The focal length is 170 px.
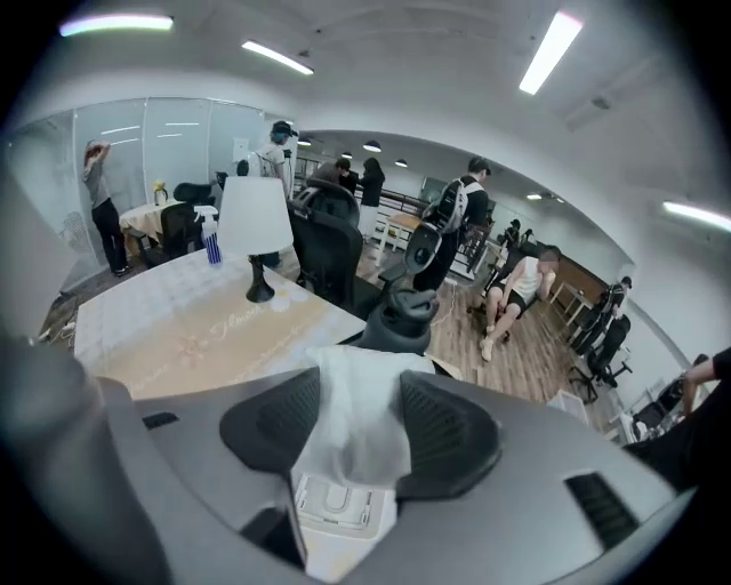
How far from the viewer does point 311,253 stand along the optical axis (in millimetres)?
857

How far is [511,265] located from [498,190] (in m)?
4.00

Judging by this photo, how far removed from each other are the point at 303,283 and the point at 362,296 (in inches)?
17.02

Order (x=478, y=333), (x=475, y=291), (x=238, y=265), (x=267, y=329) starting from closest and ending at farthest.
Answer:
(x=267, y=329) → (x=238, y=265) → (x=478, y=333) → (x=475, y=291)

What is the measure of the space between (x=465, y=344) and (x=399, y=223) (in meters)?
1.76

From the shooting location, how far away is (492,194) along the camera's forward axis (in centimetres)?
388.7

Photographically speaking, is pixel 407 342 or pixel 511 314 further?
pixel 511 314

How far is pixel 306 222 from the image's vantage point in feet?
2.24

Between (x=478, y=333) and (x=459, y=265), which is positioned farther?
(x=459, y=265)

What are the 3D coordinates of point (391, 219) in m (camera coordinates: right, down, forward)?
(0.410, -0.986, 2.362)

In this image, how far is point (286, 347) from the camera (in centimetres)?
42.6

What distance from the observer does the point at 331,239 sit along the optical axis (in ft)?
2.19

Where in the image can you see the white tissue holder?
(335,505)

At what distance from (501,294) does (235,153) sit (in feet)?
15.89

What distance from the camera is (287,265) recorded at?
2.25 meters

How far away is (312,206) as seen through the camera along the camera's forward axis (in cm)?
64.1

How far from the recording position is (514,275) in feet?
4.95

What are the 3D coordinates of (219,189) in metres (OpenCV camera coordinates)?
(-2.782, -1.943, 2.512)
